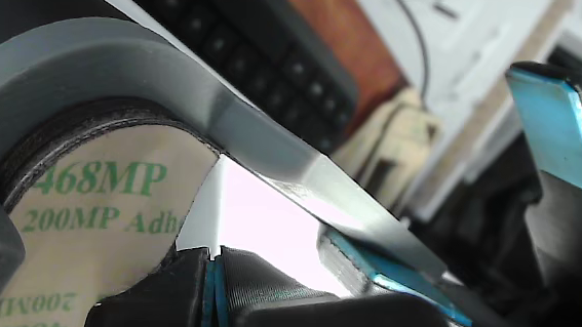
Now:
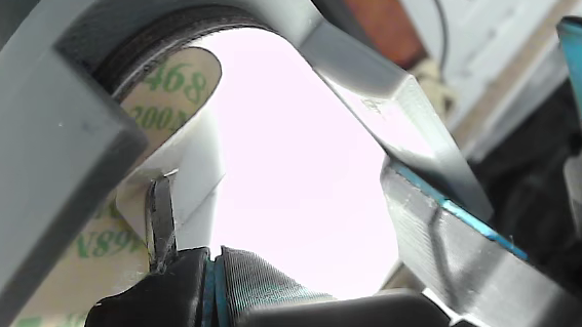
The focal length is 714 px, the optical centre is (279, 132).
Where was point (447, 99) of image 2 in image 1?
[430, 127]
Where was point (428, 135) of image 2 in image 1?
[354, 211]
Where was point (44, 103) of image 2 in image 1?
out of view
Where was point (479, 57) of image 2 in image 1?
[465, 80]
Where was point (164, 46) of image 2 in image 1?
[53, 149]
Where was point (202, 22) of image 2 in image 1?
[93, 119]
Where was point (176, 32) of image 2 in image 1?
[64, 133]
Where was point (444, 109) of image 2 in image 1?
[428, 136]
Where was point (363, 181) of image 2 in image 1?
[299, 253]
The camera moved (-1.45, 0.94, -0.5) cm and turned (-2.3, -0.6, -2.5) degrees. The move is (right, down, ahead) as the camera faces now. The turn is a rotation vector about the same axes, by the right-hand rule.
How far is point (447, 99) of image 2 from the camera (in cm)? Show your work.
In image 1: (430, 127)
Lens distortion: small
Without the rotation = (430, 127) rotated by (2.3, 0.6, 2.5) degrees = (439, 105)
Shift in x = 439 − 447 = -8 px, too small to triangulate
Depth ≈ 93.6 cm
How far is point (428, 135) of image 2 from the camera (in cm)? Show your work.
In image 1: (354, 211)
Lens distortion: small
Without the rotation = (354, 211) rotated by (2.3, 0.6, 2.5) degrees = (358, 186)
Shift in x = 358 − 428 = -70 px
Pixels from centre = 358 − 279 = 79 px
Depth = (focal length × move right − pixels from centre × move ahead) / shift = (714 × (-1.45) − 79 × (-0.5)) / (-70) = (-1035.3 − (-39.5)) / (-70) = -995.8 / (-70) = 14.2 cm
